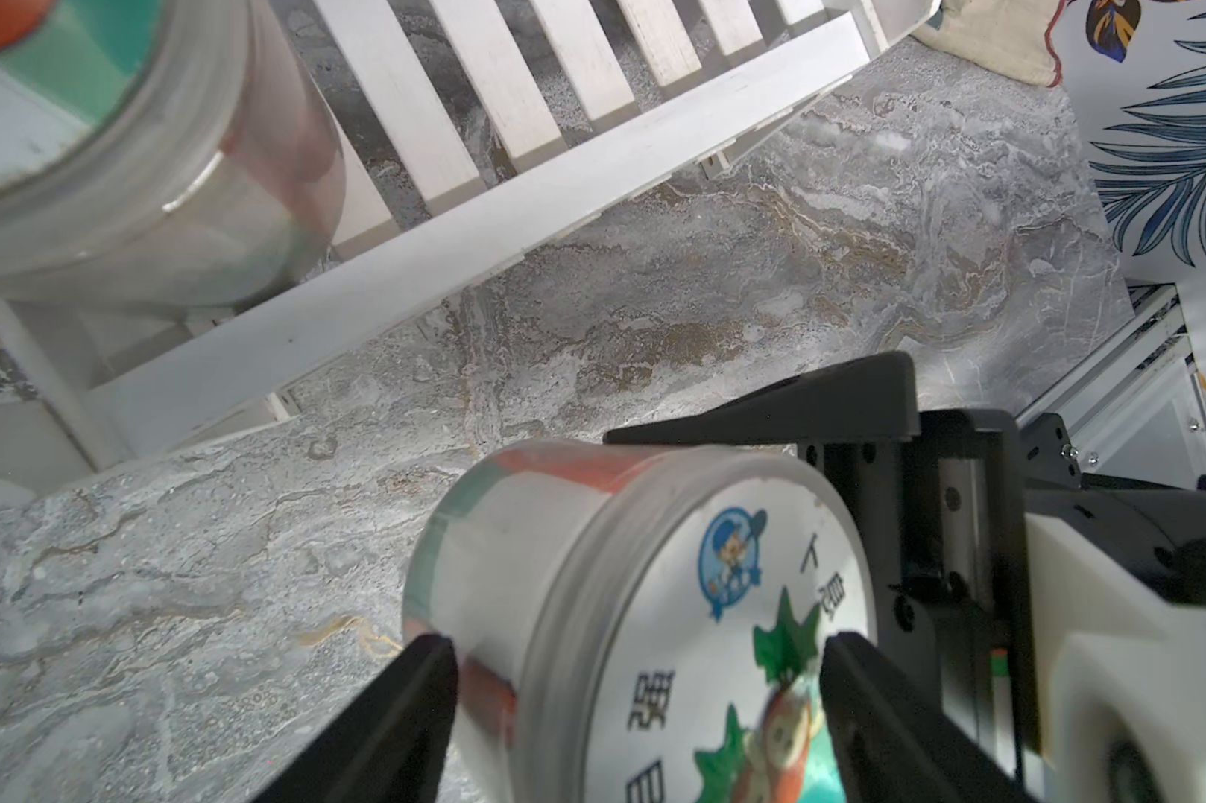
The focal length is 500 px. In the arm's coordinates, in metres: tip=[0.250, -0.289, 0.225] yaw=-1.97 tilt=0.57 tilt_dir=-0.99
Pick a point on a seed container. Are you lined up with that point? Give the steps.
Seed container: at (680, 628)
Going straight down, the gripper lands at: (642, 665)
Gap right in the picture ≈ 0.003 m
Gap up in the picture ≈ 0.011 m
Picture right, in the arm's axes = (cos(yaw), sin(yaw)) = (cos(-1.97), sin(-1.97)) = (-0.389, -0.921)
Picture up, in the arm's axes = (-sin(yaw), cos(yaw)) = (0.921, -0.389)
Move = gap right * picture right + gap up * picture up = 0.003 * (-0.389, -0.921) + 0.011 * (0.921, -0.389) = (0.009, -0.007) m
Goal = tip + move = (0.250, -0.289) + (0.009, -0.007) = (0.259, -0.296) m
Distance to move = sqrt(0.009^2 + (-0.007)^2) = 0.011 m
Lined up (within 0.02 m)? 0.011 < 0.02, so yes
